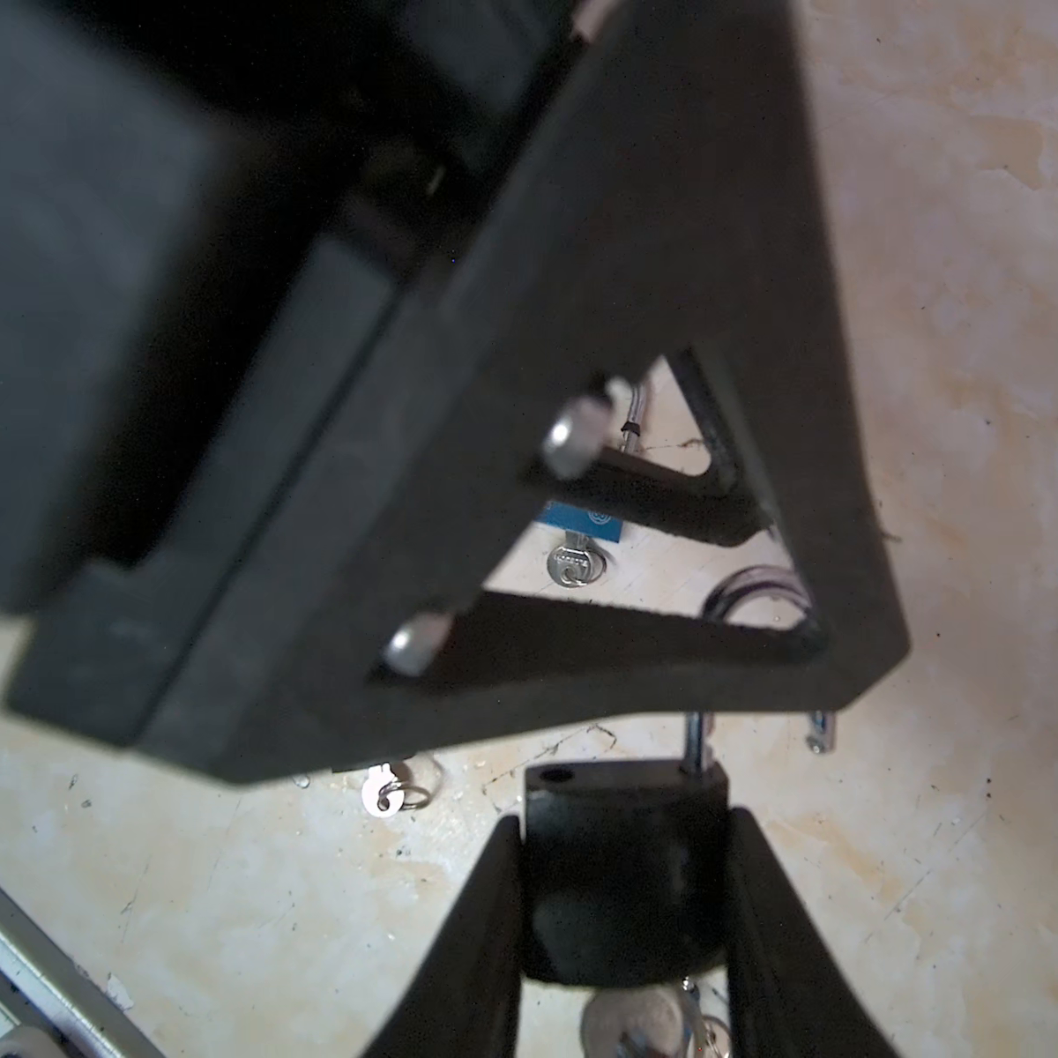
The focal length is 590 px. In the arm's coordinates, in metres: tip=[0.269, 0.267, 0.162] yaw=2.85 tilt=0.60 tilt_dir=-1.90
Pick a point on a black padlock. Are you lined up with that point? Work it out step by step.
Black padlock: pixel (622, 880)
Spot straight below the gripper: (607, 855)
Gap right in the picture ~ 0.002 m
Gap up in the picture ~ 0.002 m
Picture right, in the arm's axes = (cos(yaw), sin(yaw)) = (cos(2.85), sin(2.85)) = (-0.958, 0.287)
Picture up, in the arm's axes = (-sin(yaw), cos(yaw)) = (-0.287, -0.958)
Move = gap right * picture right + gap up * picture up = 0.002 * (-0.958, 0.287) + 0.002 * (-0.287, -0.958) = (-0.002, -0.001) m
Target = tip + move = (0.269, 0.267) + (-0.002, -0.001) = (0.267, 0.266) m
Length of the move = sqrt((-0.002)**2 + (-0.001)**2) = 0.002 m
Lined up (within 0.02 m)? 0.002 < 0.02, so yes
